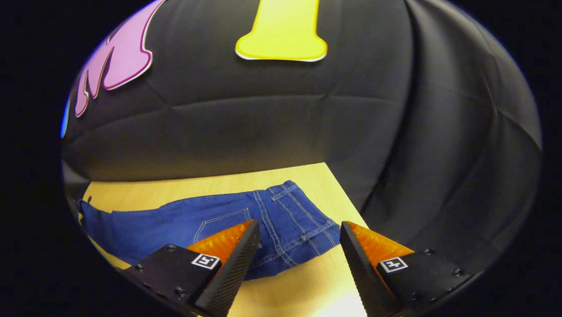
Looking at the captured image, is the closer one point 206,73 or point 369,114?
point 206,73

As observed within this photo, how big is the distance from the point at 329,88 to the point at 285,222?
292mm

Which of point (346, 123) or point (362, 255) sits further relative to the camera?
point (346, 123)

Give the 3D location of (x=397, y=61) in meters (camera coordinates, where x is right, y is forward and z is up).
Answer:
(0.281, 0.255, 0.277)

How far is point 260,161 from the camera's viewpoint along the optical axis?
0.40m

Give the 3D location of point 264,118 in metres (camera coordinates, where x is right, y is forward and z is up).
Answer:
(-0.034, 0.317, 0.091)

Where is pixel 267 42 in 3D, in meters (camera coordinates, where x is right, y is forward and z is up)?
(-0.030, 0.205, 0.215)

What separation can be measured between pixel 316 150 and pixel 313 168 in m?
0.05

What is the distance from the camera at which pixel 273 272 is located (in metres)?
0.16

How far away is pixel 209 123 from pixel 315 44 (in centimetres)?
26.8

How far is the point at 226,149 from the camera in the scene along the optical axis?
35.8 cm

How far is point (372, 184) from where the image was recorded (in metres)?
0.53

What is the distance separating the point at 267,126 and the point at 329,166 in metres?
0.22

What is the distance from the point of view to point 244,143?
354 mm

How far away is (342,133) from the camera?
1.245ft

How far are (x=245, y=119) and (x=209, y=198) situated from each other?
188 millimetres

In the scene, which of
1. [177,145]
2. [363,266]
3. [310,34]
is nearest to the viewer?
[363,266]

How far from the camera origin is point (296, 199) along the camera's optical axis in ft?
0.87

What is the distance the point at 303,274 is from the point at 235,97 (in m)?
0.34

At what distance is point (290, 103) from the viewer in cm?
30.4

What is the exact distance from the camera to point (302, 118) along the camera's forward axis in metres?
0.33

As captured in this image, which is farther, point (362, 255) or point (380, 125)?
point (380, 125)

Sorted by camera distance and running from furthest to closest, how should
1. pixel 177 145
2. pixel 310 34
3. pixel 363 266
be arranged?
1. pixel 177 145
2. pixel 310 34
3. pixel 363 266
